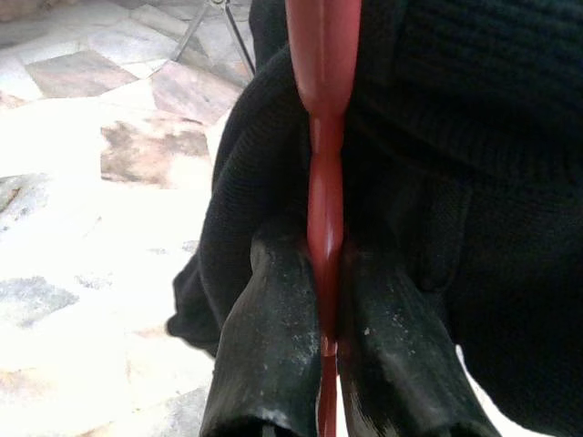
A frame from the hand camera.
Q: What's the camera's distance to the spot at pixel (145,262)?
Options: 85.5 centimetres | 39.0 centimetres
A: 85.5 centimetres
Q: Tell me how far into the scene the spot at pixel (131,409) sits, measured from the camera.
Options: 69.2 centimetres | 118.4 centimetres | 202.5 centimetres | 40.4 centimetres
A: 69.2 centimetres
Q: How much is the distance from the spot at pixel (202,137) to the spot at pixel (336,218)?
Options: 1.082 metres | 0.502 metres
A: 1.082 metres
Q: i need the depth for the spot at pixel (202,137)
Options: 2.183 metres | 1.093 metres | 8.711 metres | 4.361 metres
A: 1.093 metres
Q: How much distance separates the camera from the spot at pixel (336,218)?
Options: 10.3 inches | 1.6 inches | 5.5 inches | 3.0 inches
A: 3.0 inches
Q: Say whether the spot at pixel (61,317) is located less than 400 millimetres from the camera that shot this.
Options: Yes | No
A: No
